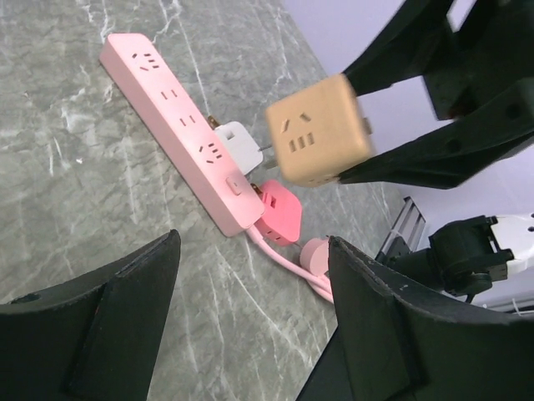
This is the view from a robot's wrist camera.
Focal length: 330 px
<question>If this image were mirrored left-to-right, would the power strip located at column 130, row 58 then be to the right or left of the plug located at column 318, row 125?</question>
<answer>right</answer>
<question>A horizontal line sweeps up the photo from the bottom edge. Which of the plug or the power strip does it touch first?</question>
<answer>the plug</answer>
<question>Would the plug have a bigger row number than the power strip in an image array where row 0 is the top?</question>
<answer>yes</answer>
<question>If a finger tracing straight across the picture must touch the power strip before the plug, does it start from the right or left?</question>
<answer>left</answer>
